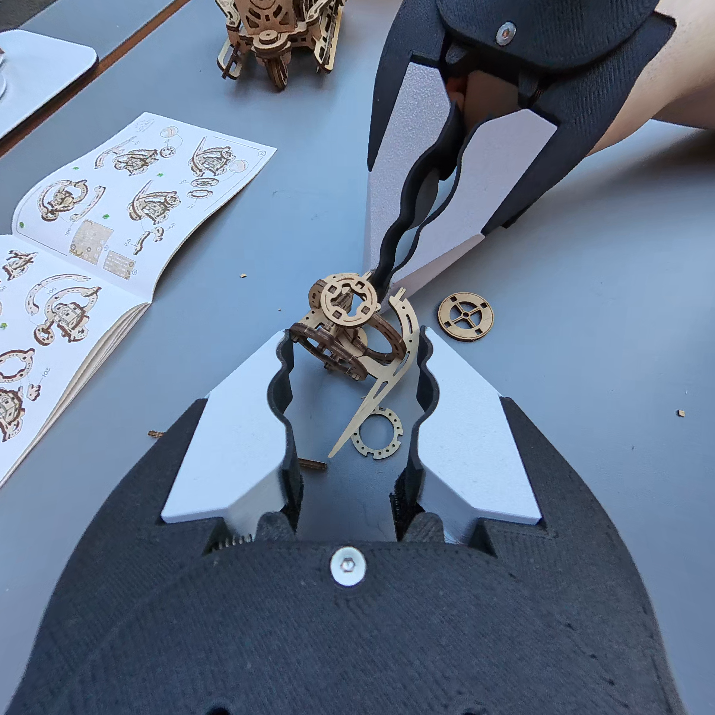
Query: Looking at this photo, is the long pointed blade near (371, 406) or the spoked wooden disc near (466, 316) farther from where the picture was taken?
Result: It's the spoked wooden disc.
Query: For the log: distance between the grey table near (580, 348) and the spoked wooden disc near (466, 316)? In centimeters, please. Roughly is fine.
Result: I'd say 6 centimetres.
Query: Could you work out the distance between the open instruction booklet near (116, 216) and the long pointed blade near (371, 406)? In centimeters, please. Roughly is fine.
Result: Roughly 22 centimetres in a straight line.
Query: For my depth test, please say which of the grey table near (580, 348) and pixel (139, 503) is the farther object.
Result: The grey table near (580, 348) is farther.
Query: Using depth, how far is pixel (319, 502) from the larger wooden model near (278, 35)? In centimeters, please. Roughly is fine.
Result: Somewhere around 34 centimetres.
